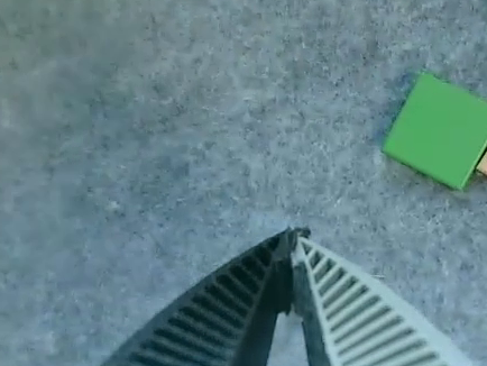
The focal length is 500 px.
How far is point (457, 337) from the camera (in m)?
0.21
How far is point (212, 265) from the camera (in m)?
0.24
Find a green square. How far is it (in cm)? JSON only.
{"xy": [443, 130], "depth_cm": 19.5}
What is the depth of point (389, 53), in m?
0.21
